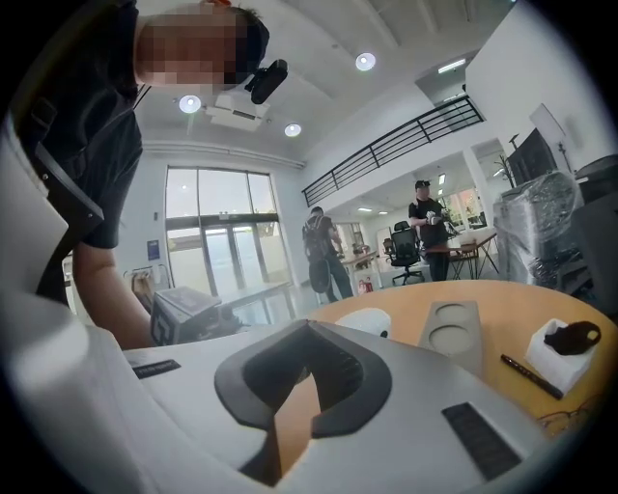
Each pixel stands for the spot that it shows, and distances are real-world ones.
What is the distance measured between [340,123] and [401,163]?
379.9cm

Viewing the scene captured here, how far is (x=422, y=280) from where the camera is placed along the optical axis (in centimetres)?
315.0

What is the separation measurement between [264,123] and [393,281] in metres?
8.644

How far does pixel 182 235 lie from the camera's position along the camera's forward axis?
4458 millimetres

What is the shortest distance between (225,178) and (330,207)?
17.359ft

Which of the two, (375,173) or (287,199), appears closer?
(375,173)

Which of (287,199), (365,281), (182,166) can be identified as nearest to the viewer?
(365,281)

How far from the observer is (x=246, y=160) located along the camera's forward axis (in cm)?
635.1

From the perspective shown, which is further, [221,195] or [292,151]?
[292,151]

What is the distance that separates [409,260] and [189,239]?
7.386 metres

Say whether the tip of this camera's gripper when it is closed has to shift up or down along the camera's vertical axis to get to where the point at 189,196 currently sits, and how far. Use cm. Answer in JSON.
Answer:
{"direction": "up", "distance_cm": 205.2}

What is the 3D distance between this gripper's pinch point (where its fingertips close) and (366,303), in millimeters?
920

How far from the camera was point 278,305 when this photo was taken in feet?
16.011

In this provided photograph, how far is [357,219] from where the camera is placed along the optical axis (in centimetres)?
1158.5

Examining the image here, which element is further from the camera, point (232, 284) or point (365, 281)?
point (232, 284)

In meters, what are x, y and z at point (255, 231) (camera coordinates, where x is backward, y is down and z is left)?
(-6.548, -0.675, 2.424)

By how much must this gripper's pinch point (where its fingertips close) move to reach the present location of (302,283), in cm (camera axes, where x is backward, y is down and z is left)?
(-709.6, 186.0, 22.4)

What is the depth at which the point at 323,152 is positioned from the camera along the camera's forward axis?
22.459 ft

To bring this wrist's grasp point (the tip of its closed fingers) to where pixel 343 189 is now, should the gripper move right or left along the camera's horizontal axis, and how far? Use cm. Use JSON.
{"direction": "right", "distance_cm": 167.5}

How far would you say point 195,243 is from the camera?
15.637ft

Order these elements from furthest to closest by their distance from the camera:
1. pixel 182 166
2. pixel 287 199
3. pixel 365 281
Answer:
pixel 287 199, pixel 182 166, pixel 365 281

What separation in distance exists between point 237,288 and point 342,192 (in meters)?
6.249

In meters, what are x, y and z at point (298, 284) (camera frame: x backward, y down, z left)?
(-7.085, 1.932, 0.420)

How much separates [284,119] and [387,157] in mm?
5172

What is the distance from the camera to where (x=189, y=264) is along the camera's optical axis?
449.5 centimetres

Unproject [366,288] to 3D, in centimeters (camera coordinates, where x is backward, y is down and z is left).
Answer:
(-311.4, 97.5, -135.4)

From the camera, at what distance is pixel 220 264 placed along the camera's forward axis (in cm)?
528.3
